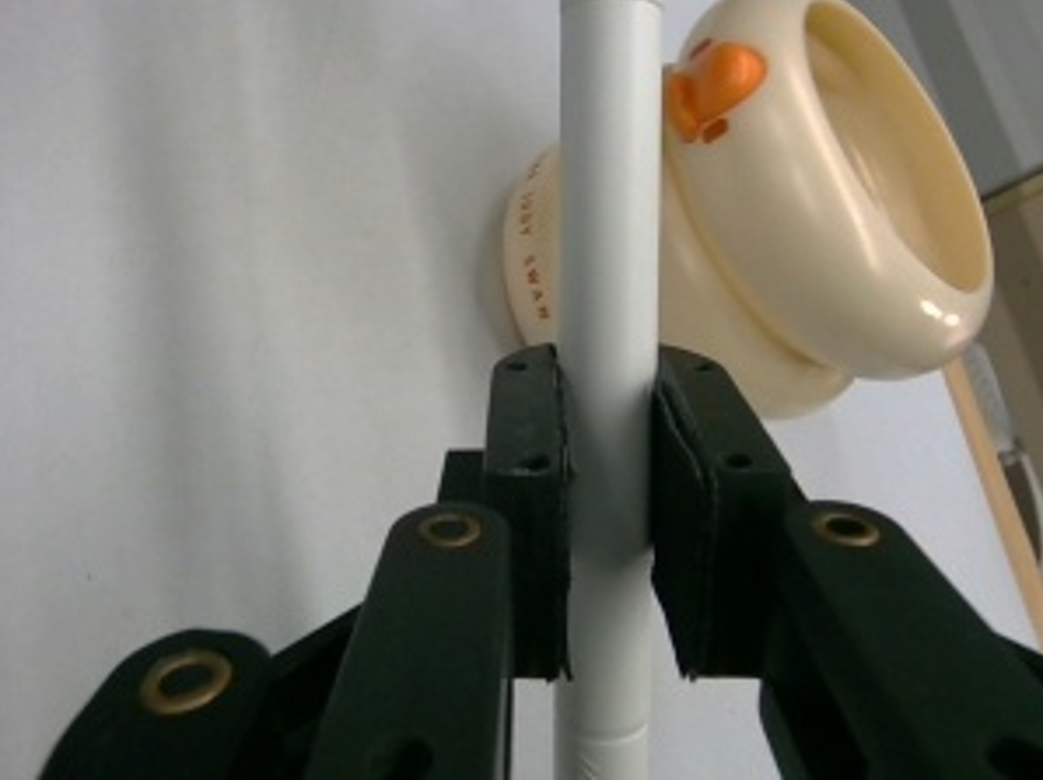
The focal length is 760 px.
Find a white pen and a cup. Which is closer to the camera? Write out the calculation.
White pen: at (610, 204), depth ≈ 9.0 cm
Cup: at (817, 225), depth ≈ 15.0 cm
Compare the depths: 9.0 < 15.0
Answer: white pen
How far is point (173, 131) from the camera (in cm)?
17.1
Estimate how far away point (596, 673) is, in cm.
9.7
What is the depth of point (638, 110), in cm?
9.0
